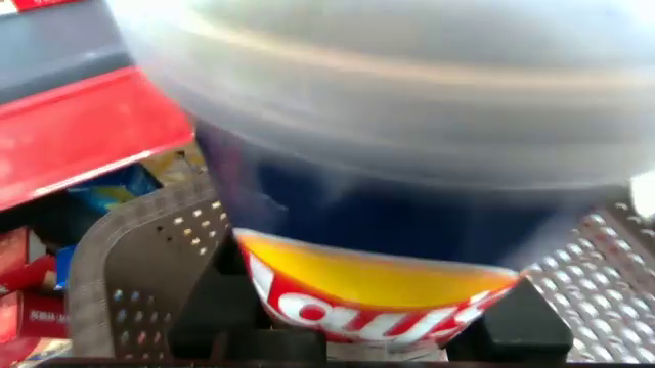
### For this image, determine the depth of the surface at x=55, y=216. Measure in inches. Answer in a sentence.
The estimated depth of the surface at x=55, y=216 from the camera is 18.6 inches.

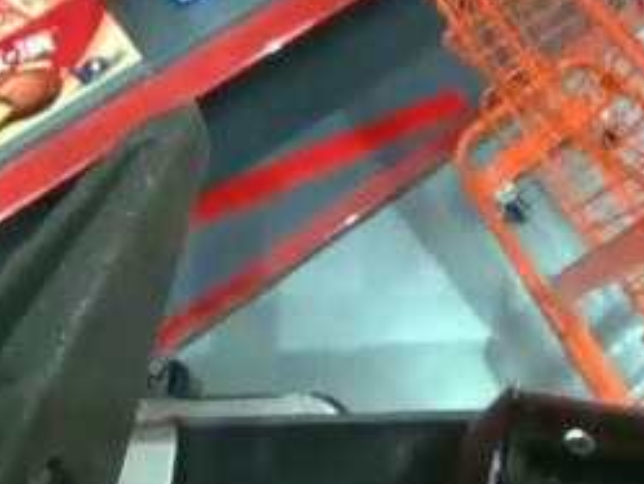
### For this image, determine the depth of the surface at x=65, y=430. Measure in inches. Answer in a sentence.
The estimated depth of the surface at x=65, y=430 from the camera is 3.4 inches.

